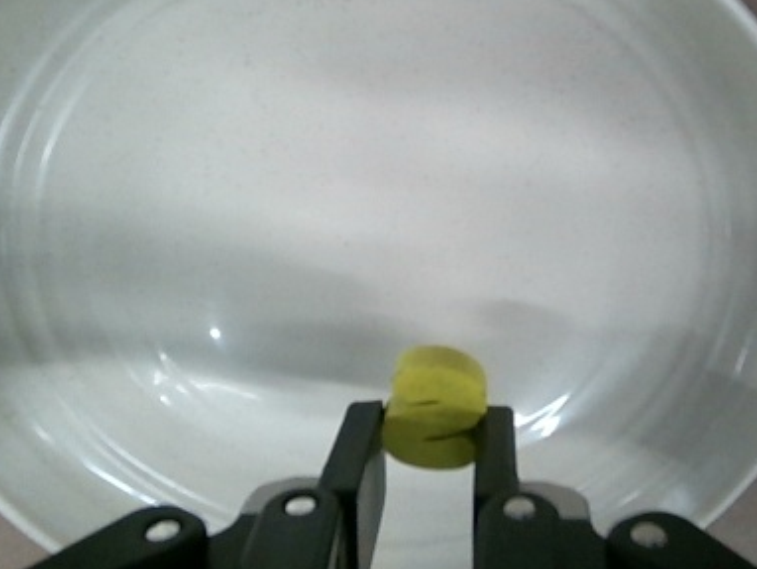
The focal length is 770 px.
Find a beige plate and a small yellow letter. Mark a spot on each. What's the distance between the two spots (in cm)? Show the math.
Beige plate: pixel (84, 52), depth ~ 14.8 cm
Small yellow letter: pixel (438, 407), depth ~ 14.6 cm
Difference in the image plane ~ 9.7 cm
Depth difference = 14.8 - 14.6 = 0.2 cm
Total distance = sqrt(difference in the image plane**2 + depth difference**2) = sqrt(9.7**2 + 0.2**2) = 9.7 cm
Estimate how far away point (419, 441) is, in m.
0.149
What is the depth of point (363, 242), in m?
0.176
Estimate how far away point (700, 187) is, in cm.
17.2
